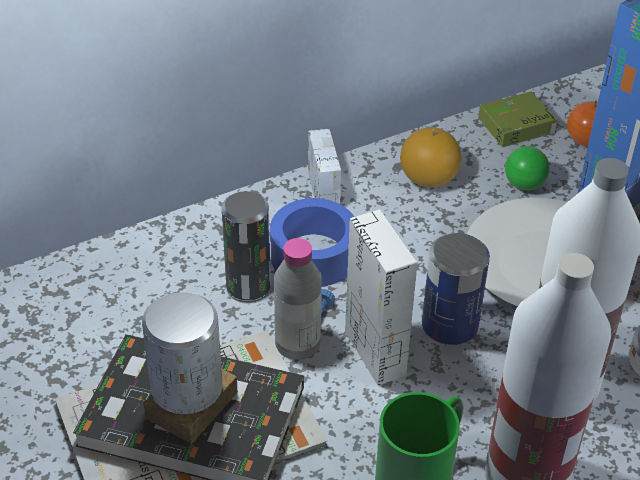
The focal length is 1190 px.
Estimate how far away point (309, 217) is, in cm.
146.7
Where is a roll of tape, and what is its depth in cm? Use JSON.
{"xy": [314, 223], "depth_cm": 147.4}
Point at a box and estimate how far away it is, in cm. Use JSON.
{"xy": [323, 166], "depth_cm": 147.0}
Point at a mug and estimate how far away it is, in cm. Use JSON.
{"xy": [418, 434], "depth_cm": 121.3}
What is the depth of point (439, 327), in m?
1.341
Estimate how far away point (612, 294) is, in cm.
117.1
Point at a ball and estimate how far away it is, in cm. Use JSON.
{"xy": [527, 168], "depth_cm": 151.2}
